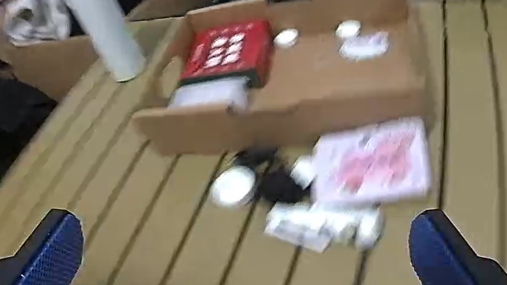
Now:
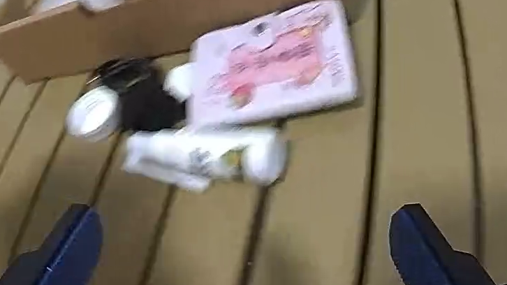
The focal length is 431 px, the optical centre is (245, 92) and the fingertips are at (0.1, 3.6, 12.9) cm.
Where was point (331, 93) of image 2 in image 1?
[413, 188]
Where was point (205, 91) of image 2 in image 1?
[325, 180]
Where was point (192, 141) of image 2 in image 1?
[318, 216]
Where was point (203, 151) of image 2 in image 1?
[328, 225]
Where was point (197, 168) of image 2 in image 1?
[323, 235]
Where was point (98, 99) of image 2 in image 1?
[236, 178]
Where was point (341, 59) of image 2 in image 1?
[420, 164]
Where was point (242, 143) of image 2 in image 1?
[355, 220]
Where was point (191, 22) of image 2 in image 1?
[313, 129]
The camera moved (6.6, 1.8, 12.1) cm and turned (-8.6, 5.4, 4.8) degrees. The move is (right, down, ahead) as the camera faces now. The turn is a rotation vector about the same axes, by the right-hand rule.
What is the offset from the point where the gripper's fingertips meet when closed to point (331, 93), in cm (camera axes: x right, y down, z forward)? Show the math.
Same point in image 1: (413, 188)
Lens distortion: too large to triangulate
Depth by eye ≈ 23.8 cm
Right of the camera = (x - centre x) * depth / focal length = (331 - 245) * 23.8 / 431 = 4.7 cm
Down from the camera = (y - centre y) * depth / focal length = (93 - 92) * 23.8 / 431 = 0.1 cm
Offset = (right, down, depth) - fingertips = (4.7, 0.1, 23.8) - (0.1, 3.6, 12.9) = (4.6, -3.5, 10.9) cm
Would the fingertips close on that exact spot? no
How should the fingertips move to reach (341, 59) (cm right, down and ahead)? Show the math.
Same point in image 1: (420, 164)
Lens distortion: too large to triangulate
Depth by eye ≈ 24.6 cm
Right of the camera = (x - centre x) * depth / focal length = (341 - 245) * 24.6 / 431 = 5.5 cm
Down from the camera = (y - centre y) * depth / focal length = (59 - 92) * 24.6 / 431 = -1.9 cm
Offset = (right, down, depth) - fingertips = (5.5, -1.9, 24.6) - (0.1, 3.6, 12.9) = (5.4, -5.5, 11.7) cm
Would the fingertips close on that exact spot? no
